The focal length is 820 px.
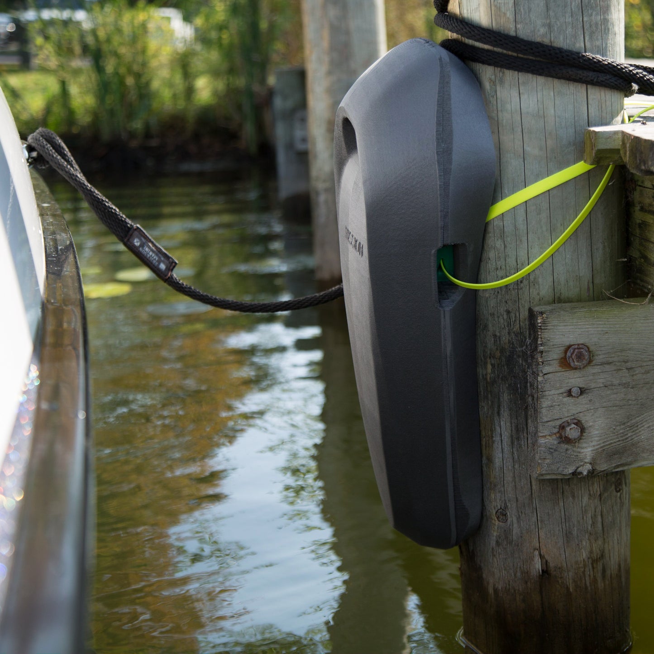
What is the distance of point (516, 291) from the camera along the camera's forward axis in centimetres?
169

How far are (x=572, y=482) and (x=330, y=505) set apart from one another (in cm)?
122

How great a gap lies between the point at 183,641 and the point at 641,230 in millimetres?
1545

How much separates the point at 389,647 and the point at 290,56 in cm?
1041

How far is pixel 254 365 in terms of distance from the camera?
410cm

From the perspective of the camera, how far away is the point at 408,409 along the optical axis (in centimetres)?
173

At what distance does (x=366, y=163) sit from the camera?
1.69 meters

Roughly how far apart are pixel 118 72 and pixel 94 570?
417 inches

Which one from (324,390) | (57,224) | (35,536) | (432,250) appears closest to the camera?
(35,536)

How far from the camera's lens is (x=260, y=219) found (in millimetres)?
7820

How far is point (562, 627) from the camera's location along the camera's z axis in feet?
6.00

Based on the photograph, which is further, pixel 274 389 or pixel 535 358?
pixel 274 389

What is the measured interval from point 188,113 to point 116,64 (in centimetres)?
145

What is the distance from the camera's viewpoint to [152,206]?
28.4 ft

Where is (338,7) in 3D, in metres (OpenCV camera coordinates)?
(0.06, -1.75, 4.48)

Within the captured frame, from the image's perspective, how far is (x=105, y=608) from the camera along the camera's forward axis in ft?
7.61

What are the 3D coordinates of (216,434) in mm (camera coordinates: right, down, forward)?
(-457, 444, 3365)

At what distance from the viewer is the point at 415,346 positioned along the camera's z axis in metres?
1.69

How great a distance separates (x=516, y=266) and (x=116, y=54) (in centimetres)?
1121

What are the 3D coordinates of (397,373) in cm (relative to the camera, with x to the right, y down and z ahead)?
(15, 10, 173)

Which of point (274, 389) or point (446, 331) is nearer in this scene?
point (446, 331)

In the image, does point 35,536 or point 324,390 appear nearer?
point 35,536

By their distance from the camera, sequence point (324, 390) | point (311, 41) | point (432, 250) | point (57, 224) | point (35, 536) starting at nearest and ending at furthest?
point (35, 536) → point (432, 250) → point (57, 224) → point (324, 390) → point (311, 41)
